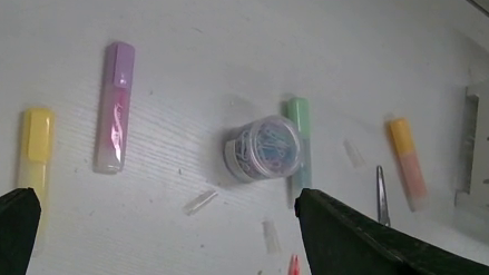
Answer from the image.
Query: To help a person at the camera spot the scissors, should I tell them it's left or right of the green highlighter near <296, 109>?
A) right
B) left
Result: A)
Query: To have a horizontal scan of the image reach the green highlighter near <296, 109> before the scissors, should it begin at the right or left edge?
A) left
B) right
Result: A)
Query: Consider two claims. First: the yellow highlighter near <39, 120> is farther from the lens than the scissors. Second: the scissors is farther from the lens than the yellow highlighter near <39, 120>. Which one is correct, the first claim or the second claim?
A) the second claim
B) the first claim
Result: A)
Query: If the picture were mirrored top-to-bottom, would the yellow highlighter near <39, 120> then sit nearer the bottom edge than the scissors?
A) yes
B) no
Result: A)
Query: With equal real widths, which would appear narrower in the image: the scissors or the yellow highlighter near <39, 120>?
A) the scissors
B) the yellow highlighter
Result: A)
